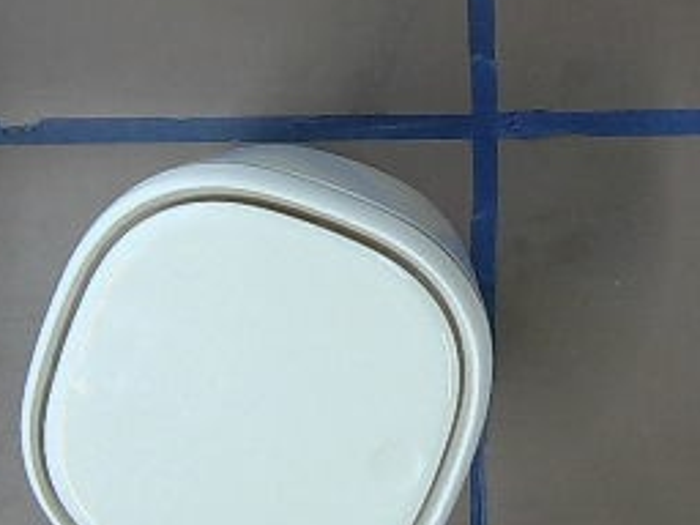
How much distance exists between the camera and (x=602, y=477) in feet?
1.675

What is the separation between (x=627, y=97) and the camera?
480mm

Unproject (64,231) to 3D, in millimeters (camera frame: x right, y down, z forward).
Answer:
(-113, -13, 510)

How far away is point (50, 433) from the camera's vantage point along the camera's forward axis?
1.243ft

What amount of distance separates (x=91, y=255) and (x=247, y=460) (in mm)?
75

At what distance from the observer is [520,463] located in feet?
1.681

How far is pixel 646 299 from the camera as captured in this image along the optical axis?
19.48 inches

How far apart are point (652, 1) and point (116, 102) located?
0.211m

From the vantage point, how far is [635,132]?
48.2cm

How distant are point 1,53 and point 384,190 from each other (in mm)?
171

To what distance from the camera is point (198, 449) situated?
0.377 m

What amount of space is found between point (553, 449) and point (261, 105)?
0.591 feet

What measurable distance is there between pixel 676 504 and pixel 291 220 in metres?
0.238

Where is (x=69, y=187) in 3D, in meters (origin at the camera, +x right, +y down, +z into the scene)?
(-0.110, -0.030, 0.506)

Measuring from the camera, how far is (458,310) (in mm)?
365

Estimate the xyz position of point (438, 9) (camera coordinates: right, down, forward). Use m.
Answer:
(0.034, -0.097, 0.479)

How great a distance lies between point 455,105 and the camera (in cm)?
48.6
